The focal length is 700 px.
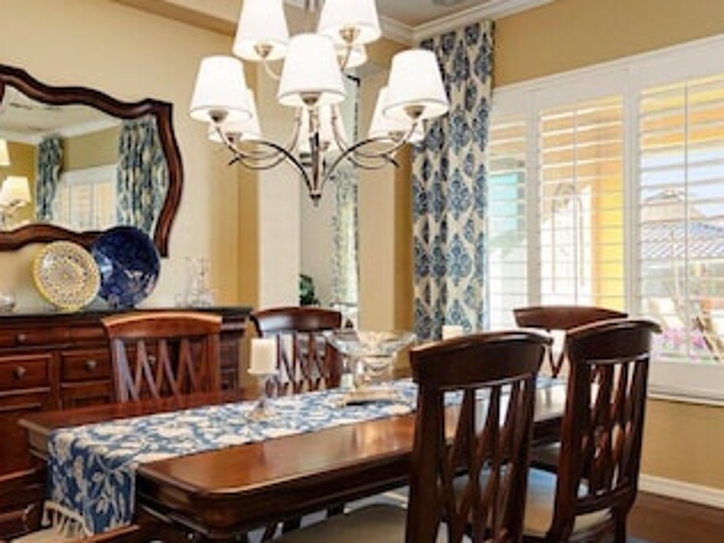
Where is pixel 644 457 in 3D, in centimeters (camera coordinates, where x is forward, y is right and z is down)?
(408, 153, 104)

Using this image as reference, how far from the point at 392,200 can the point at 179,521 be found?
3.92m

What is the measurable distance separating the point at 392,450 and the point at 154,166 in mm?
2749

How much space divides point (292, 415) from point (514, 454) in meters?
0.69

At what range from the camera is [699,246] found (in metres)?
3.88

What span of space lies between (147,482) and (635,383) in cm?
145

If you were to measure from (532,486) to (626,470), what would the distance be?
30 cm

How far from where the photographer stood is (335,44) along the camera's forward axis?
239 centimetres

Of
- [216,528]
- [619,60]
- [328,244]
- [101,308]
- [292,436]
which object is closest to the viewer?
[216,528]

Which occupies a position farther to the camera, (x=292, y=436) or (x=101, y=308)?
(x=101, y=308)

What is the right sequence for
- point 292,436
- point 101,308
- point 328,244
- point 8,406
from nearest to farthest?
point 292,436
point 8,406
point 101,308
point 328,244

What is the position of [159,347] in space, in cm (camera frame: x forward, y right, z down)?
(249, -76, 28)

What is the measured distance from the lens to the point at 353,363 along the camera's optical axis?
2.41 metres

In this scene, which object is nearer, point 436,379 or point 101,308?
point 436,379

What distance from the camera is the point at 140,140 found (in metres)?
3.85

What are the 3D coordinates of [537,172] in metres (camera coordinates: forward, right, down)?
(4.53, 1.04, -0.59)

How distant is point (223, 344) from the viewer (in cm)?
370

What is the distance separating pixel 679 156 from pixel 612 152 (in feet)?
1.18

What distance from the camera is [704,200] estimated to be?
3.87 m

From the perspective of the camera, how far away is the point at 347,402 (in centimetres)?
227

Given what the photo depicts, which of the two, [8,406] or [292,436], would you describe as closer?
[292,436]

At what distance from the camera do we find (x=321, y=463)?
1554 mm

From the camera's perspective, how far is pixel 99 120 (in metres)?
3.67
